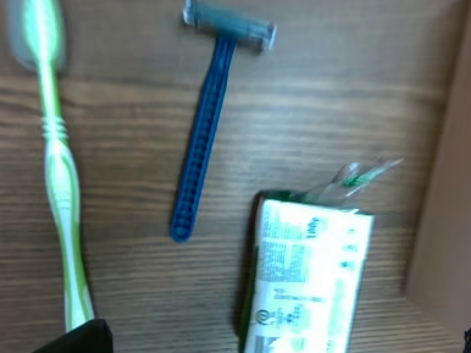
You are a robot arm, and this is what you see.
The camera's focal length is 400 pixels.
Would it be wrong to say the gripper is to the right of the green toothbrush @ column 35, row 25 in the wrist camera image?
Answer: No.
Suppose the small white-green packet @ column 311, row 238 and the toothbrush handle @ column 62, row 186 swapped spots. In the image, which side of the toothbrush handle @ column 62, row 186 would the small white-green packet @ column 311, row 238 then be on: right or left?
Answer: Left.
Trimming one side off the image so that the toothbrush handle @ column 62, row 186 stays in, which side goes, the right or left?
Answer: Right.
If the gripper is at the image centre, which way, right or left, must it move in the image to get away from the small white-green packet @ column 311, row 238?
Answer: Left.
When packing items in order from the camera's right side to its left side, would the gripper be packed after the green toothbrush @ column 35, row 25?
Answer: No.
